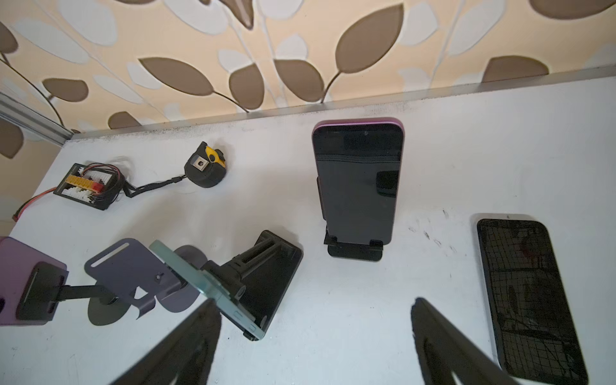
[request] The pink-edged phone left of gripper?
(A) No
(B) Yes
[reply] (A)
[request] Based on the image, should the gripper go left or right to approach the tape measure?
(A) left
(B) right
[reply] (A)
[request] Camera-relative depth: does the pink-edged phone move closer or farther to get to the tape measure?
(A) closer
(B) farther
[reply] (B)
